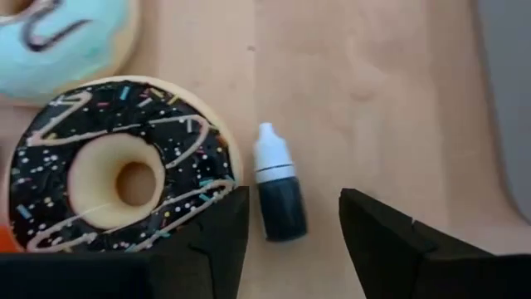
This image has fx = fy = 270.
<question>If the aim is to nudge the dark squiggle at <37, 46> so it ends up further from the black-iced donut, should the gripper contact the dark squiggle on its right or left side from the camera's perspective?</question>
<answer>Right</answer>
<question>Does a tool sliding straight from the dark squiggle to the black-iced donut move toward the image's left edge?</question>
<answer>No</answer>
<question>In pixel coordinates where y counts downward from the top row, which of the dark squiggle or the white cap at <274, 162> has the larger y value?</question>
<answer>The white cap</answer>
